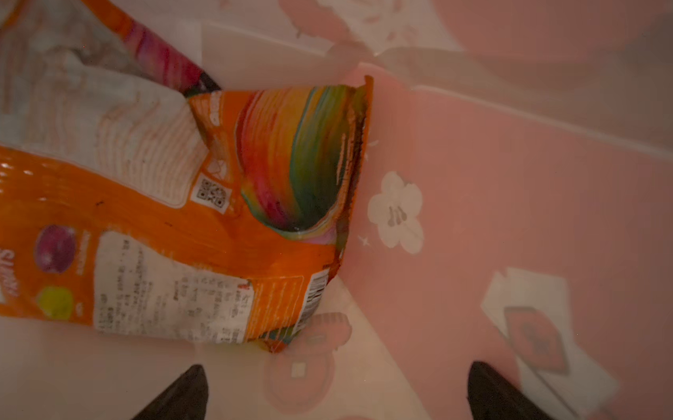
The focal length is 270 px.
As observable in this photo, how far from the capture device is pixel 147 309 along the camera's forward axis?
136 millimetres

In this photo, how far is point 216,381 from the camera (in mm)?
134

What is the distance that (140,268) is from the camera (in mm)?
136

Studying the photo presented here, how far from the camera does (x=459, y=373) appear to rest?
0.116 m

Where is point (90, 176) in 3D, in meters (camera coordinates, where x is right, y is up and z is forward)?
(-0.119, 0.015, 0.129)

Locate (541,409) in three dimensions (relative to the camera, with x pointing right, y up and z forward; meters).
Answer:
(0.072, -0.065, 0.090)

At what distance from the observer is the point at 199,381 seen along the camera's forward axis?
0.084 meters

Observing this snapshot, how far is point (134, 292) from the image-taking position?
13.5 centimetres

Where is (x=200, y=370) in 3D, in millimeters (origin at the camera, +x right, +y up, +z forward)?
(-46, -51, 88)

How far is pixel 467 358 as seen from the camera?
0.115 metres

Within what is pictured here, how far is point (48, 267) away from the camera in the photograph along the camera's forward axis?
129 millimetres

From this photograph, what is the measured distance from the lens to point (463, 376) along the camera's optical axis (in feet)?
0.378
